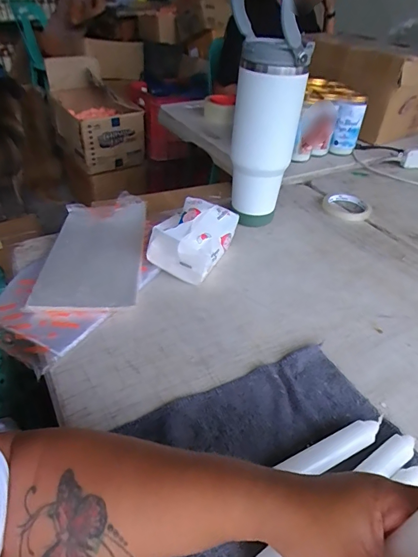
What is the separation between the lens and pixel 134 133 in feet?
6.013

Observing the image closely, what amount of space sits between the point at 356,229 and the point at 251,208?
0.200 m

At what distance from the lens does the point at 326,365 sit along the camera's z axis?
0.442 meters

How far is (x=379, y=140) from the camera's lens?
1.058 metres

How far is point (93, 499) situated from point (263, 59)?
52.7 centimetres

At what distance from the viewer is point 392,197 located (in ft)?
2.596

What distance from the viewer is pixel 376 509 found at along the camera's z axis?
219mm

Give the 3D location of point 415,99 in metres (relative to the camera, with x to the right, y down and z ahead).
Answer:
(0.546, -0.472, 1.013)

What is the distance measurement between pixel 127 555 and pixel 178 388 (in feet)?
0.556

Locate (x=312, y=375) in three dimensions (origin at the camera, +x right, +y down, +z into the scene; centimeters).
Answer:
(11.5, 10.8, 42.7)

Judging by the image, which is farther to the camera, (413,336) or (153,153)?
(153,153)

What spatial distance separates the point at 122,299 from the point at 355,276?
0.346 meters

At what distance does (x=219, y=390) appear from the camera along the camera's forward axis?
0.409 m

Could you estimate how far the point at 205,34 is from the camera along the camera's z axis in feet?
7.852

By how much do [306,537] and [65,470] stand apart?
16.7cm

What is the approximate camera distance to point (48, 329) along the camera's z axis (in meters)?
0.452

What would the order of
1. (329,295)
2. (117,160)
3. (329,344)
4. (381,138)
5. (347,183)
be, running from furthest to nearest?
(117,160) > (381,138) > (347,183) > (329,295) > (329,344)

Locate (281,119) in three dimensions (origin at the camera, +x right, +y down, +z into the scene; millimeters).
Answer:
(107, -236, 570)

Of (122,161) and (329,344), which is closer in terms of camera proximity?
(329,344)

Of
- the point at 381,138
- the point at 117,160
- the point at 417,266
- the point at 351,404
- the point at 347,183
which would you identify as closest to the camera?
the point at 351,404

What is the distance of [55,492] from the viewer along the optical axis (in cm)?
26.3

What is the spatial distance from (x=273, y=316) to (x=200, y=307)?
97 mm
